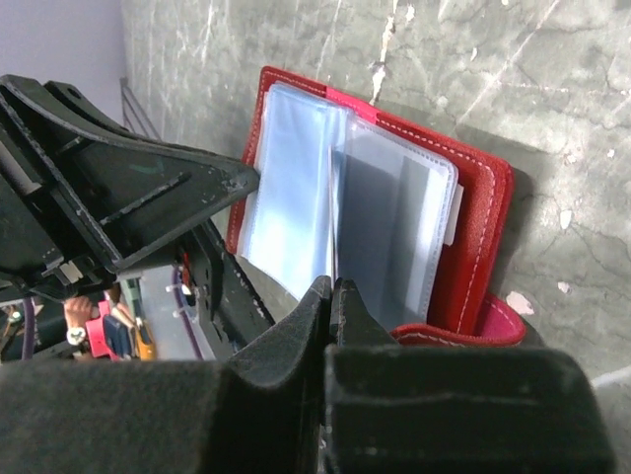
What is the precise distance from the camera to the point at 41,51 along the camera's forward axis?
53.8 cm

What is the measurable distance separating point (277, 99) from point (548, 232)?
0.460ft

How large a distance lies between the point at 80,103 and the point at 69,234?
7.4 cm

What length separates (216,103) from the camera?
30.5 centimetres

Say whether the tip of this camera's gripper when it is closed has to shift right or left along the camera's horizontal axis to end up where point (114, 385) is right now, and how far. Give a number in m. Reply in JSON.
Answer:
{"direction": "left", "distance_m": 0.023}

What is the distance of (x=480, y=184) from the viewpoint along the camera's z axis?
0.385 ft

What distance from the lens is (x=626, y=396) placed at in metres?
0.096

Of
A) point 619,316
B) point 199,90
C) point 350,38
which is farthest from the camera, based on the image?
point 199,90

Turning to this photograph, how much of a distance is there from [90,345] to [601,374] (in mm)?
1146

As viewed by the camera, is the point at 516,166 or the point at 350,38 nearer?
the point at 516,166

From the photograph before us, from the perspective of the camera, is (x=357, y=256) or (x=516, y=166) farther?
(x=357, y=256)

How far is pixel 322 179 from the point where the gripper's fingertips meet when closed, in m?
0.055

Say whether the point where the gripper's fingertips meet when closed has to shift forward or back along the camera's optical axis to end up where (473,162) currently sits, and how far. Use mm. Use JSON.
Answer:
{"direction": "back", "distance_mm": 31}

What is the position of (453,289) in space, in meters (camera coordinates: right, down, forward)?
(0.043, 0.016, 0.130)

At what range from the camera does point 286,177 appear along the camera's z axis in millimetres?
205

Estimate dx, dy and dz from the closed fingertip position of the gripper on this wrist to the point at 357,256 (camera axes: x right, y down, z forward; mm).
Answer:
(9, -10, 24)

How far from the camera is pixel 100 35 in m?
0.557

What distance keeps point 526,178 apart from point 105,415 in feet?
0.356

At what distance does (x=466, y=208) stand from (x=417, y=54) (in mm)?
53

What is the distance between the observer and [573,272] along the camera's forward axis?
4.03 inches

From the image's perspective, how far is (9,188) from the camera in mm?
204

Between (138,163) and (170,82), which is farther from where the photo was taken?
(170,82)

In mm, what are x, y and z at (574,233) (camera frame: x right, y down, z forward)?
(64, -1, 100)

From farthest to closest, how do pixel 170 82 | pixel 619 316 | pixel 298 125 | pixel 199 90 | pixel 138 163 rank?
1. pixel 170 82
2. pixel 199 90
3. pixel 138 163
4. pixel 298 125
5. pixel 619 316

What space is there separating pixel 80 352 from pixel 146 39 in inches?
33.46

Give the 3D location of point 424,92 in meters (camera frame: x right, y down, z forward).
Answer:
(0.035, -0.047, 0.135)

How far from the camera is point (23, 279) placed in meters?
0.238
